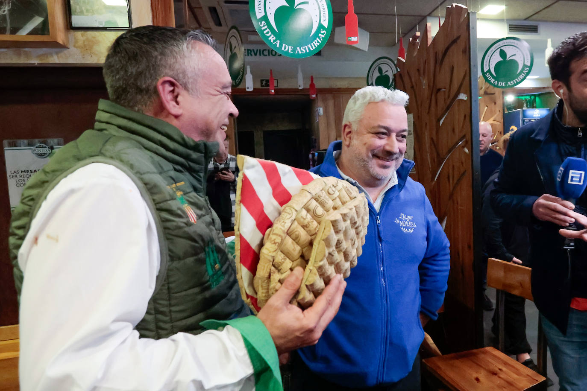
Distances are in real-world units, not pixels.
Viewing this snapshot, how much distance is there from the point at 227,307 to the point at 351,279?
26.3 inches

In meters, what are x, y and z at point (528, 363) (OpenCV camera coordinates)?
(2.01, 1.45, 2.84)

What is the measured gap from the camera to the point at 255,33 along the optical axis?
5660 millimetres

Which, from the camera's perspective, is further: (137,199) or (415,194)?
(415,194)

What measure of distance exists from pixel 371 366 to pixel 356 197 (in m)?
0.84

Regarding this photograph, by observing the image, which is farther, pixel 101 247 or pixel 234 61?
pixel 234 61

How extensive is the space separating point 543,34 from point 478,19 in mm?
1355

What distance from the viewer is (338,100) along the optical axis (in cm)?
674

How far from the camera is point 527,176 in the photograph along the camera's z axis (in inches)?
68.7

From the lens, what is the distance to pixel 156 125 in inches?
30.2

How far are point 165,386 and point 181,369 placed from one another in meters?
0.03

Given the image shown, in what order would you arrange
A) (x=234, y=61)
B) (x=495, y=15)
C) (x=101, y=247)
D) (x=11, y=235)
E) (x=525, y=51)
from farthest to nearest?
(x=495, y=15) → (x=525, y=51) → (x=234, y=61) → (x=11, y=235) → (x=101, y=247)

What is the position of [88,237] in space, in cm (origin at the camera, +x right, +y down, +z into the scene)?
(-33, 7, 53)

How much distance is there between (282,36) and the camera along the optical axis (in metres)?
1.86

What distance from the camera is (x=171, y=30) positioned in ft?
2.83

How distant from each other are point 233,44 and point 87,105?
1.27 m

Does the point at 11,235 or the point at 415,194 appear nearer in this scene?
the point at 11,235

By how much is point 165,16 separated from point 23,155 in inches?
46.2

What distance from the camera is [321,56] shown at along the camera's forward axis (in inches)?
256

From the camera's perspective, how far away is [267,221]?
29.2 inches

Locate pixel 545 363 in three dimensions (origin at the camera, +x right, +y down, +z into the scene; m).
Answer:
(1.32, 0.88, 1.73)

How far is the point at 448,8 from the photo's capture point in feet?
7.31

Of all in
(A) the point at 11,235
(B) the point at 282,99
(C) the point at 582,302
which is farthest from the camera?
(B) the point at 282,99
